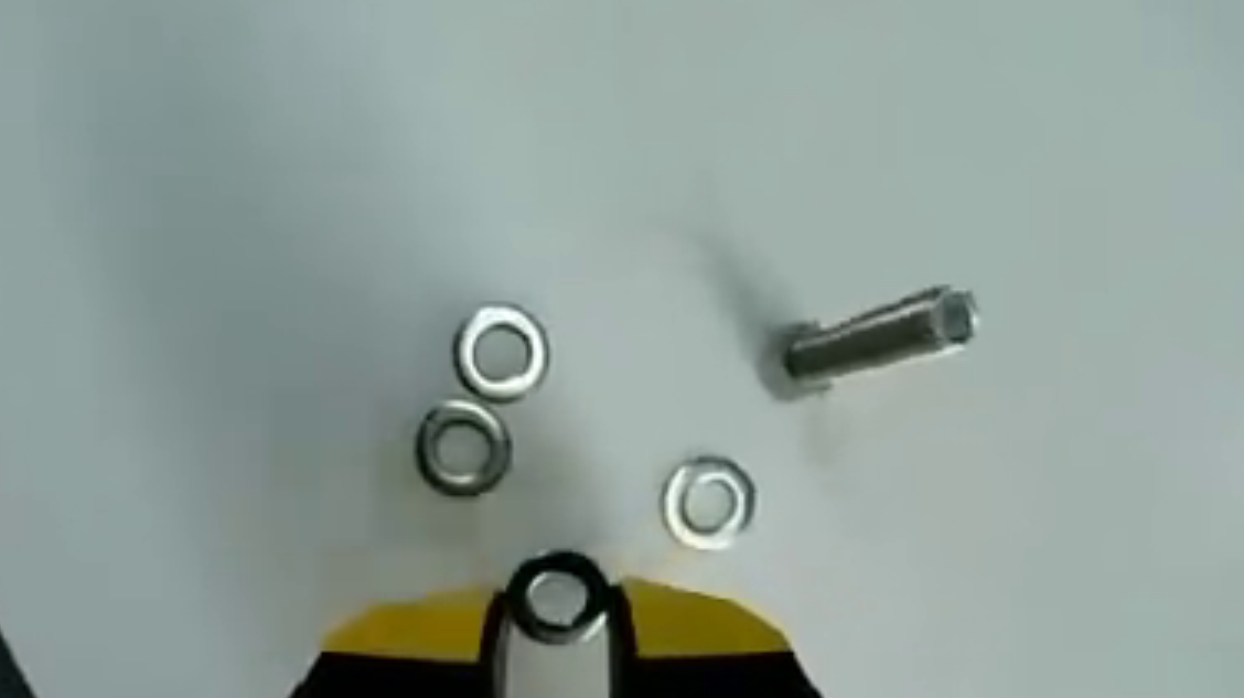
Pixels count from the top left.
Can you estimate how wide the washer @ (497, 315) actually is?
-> 1.8cm
